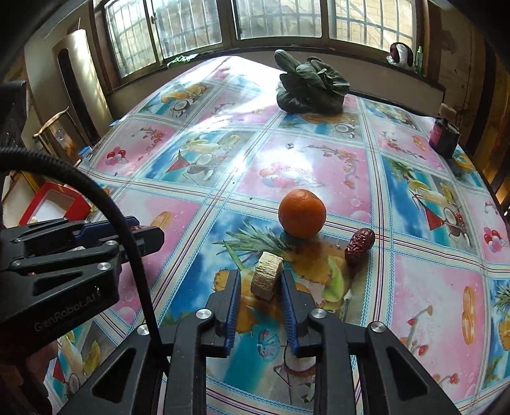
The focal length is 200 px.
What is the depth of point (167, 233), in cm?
16.4
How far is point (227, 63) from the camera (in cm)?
37.0
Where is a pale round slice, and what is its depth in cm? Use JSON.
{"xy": [267, 276], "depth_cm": 10.9}
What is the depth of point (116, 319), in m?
0.116
